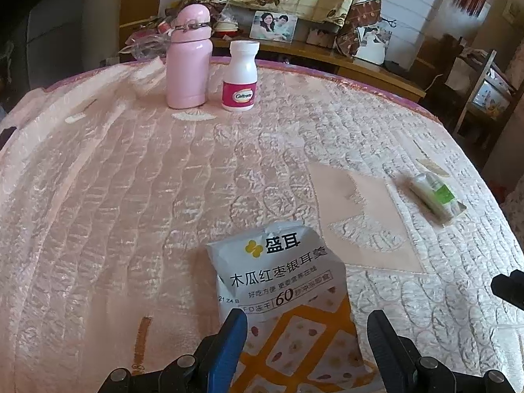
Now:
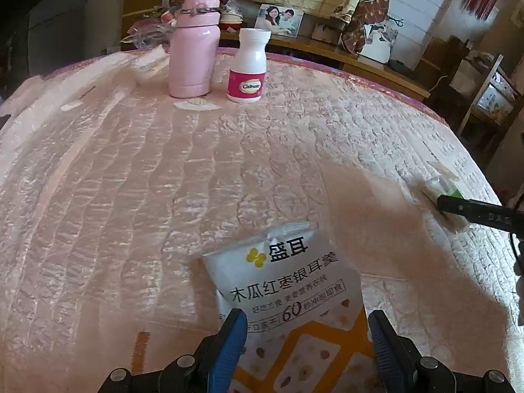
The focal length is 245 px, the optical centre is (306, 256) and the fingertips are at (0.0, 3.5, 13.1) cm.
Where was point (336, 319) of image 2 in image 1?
[324, 303]
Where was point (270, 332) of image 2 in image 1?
[264, 314]
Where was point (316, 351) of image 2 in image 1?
[305, 329]
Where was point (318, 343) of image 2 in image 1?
[307, 323]
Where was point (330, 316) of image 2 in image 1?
[318, 300]
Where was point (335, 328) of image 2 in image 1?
[322, 310]
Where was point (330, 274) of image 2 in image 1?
[320, 265]
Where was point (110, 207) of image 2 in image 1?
[117, 211]
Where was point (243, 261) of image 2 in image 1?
[242, 251]
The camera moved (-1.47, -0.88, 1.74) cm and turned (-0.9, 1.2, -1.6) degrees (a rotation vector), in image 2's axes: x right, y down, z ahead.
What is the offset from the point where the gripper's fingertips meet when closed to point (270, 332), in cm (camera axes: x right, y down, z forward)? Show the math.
Match in image 1: (264, 314)
Lens distortion: small
Corrected for the turn = (264, 314) rotated by (0.9, -1.2, 1.6) degrees = (257, 309)
Shift in y = 309 − 332 = -23 px
Pixels from centre = 309 − 256 = 53 px
Depth = (focal length × move down − pixels from centre × move ahead) / shift = (245 × (-0.88) − 53 × 1.74) / (-23) = (-215.6 − 92.22) / (-23) = -307.82 / (-23) = 13.4 cm
Right of the camera ≈ -2.1 cm
Down from the camera ≈ 4.3 cm
Offset = (right, down, depth) − fingertips = (-2.1, 4.3, 13.4) − (0.0, 3.5, 13.1) = (-2.1, 0.8, 0.3) cm
Is that point where the fingertips would close? maybe
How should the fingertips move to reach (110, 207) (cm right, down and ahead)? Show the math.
Match in image 1: (117, 211)
Lens distortion: too large to triangulate
Estimated depth ≈ 14.7 cm
Right of the camera ≈ -15.8 cm
Down from the camera ≈ -3.9 cm
Offset = (right, down, depth) − fingertips = (-15.8, -3.9, 14.7) − (0.0, 3.5, 13.1) = (-15.8, -7.4, 1.6) cm
Is that point where the fingertips would close? no
